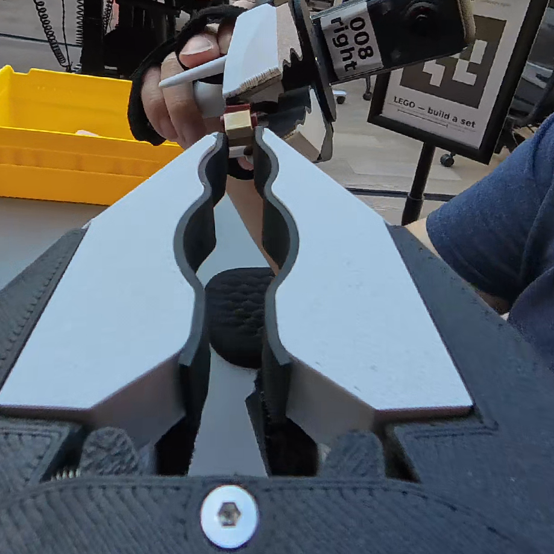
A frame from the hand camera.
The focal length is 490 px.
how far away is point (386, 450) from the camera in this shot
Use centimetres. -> 6.8 centimetres
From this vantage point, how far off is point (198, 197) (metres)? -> 0.102 metres
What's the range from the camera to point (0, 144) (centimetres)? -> 52.5 centimetres
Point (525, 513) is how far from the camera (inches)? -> 2.4 inches
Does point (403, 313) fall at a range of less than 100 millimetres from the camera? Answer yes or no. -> yes
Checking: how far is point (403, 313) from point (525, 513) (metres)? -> 0.029 metres
